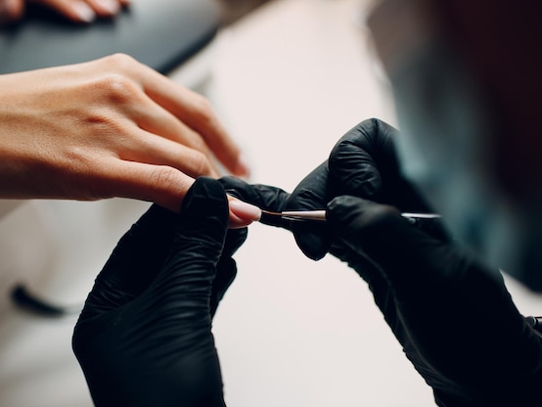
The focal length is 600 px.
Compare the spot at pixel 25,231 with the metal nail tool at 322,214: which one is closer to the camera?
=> The metal nail tool at 322,214.
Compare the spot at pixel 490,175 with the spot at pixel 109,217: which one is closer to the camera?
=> The spot at pixel 490,175.
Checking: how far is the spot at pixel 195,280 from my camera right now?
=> 25.1 cm.
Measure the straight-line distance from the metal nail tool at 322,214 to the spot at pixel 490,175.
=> 7.6 cm.
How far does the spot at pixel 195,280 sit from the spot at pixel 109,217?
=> 14.0 cm.
